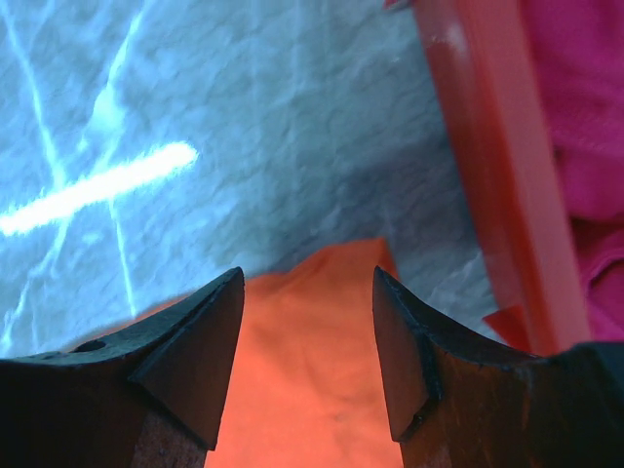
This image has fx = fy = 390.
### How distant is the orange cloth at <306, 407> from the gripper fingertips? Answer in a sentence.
Distance from the claw tips to the orange cloth at <306, 407> is estimated at 8.8 cm.

